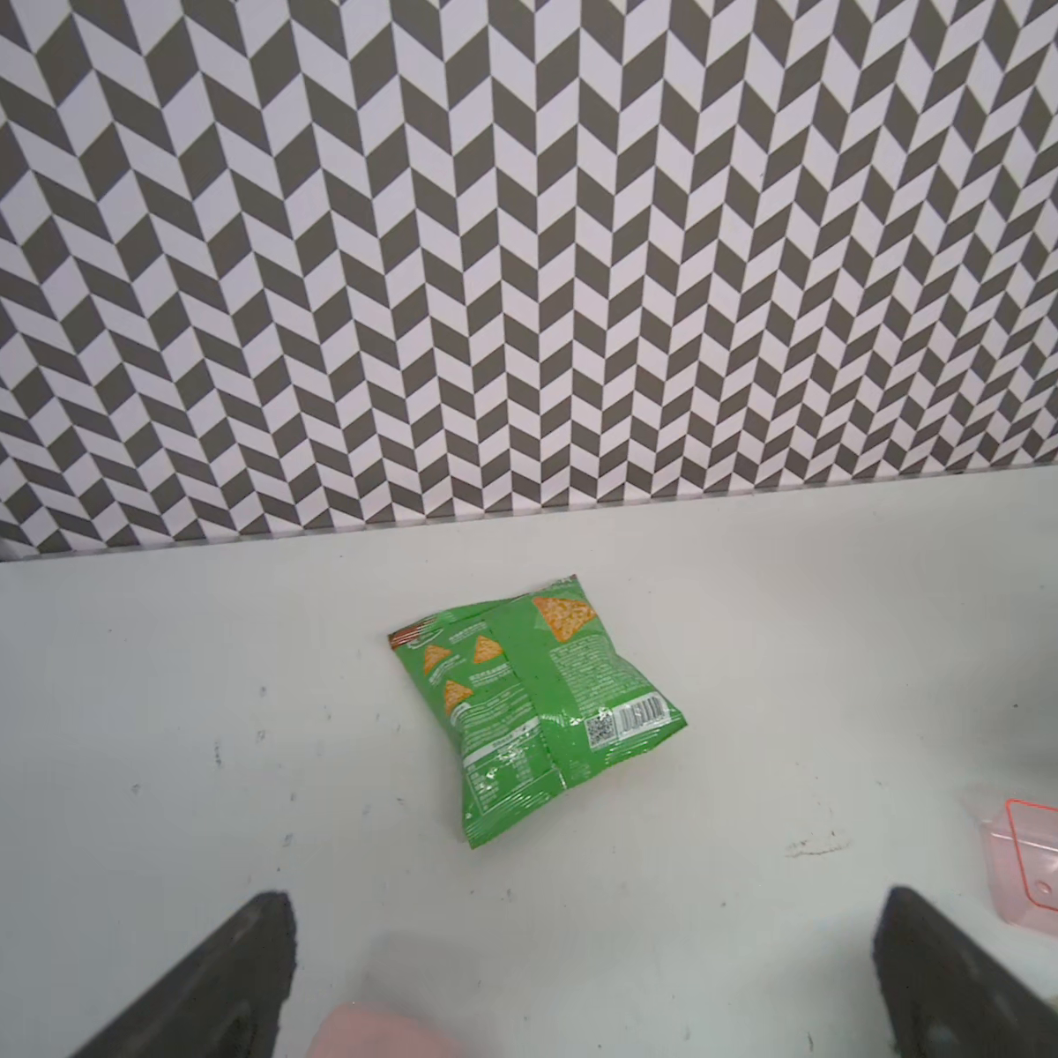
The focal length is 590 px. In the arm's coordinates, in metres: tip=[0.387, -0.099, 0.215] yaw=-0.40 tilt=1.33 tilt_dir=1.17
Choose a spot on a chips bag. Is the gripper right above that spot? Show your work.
Chips bag: at (546, 707)
Going straight down, the gripper lands: below the picture
Offset right in the picture ≈ 0.001 m
Offset up in the picture ≈ 0.156 m
Picture right, in the arm's axes = (cos(yaw), sin(yaw)) = (cos(-0.40), sin(-0.40)) = (0.921, -0.389)
Picture up, in the arm's axes = (-sin(yaw), cos(yaw)) = (0.389, 0.921)
Move = offset right * picture right + offset up * picture up = 0.001 * (0.921, -0.389) + 0.156 * (0.389, 0.921) = (0.062, 0.143) m
Target = tip + move = (0.387, -0.099) + (0.062, 0.143) = (0.449, 0.044) m
Distance to move = sqrt(0.062^2 + 0.143^2) = 0.156 m
Lined up (within 0.02 m)? 0.156 >= 0.02, so no
